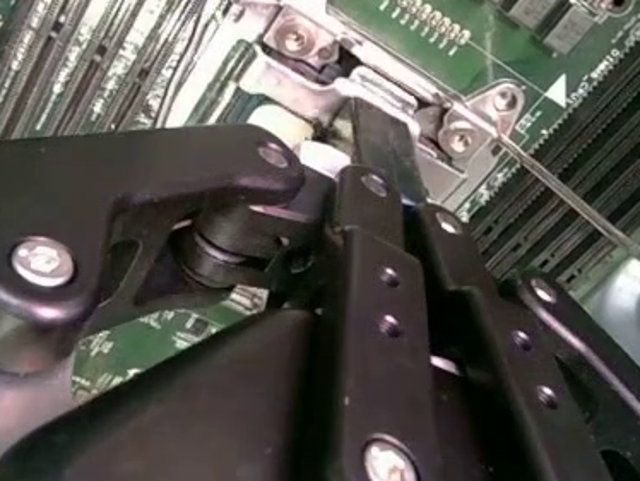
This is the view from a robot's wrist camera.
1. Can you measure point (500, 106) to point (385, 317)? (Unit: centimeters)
9.4 cm
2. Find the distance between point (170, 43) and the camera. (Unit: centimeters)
14.7 cm
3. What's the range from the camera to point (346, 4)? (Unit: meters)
0.145 m
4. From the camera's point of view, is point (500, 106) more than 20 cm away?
nope
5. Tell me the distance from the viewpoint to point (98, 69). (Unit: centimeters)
15.0 cm
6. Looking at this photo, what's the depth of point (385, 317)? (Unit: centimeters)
8.5 cm
